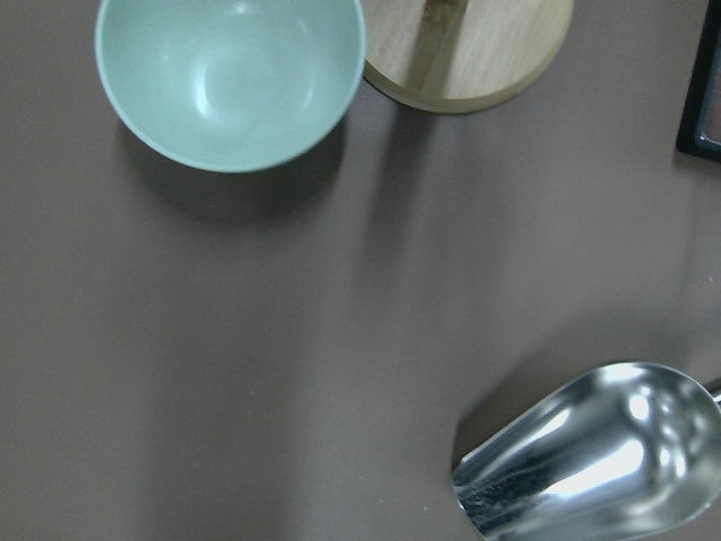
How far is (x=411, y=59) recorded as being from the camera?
31.2 cm

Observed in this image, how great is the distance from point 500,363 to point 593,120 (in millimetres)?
162

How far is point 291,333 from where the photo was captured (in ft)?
1.033

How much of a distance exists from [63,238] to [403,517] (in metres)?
0.265

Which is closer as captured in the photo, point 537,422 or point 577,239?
point 537,422

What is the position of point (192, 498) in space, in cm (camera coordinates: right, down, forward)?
(-10.1, 13.7, 31.0)

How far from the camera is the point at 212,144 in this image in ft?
0.985

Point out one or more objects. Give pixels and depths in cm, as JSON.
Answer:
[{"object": "green bowl", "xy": [224, 80], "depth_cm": 31.2}]

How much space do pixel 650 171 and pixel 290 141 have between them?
8.77 inches

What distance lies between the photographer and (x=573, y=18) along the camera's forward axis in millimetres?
326

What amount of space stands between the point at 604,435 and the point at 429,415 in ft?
0.329

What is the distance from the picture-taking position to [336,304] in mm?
316

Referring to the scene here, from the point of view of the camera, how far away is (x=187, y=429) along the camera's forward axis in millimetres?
311

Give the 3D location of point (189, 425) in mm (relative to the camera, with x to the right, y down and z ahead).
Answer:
(-103, 94, 311)

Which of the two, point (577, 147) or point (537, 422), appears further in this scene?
point (577, 147)

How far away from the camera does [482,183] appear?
0.321 m

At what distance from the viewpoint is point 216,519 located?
1.018 ft
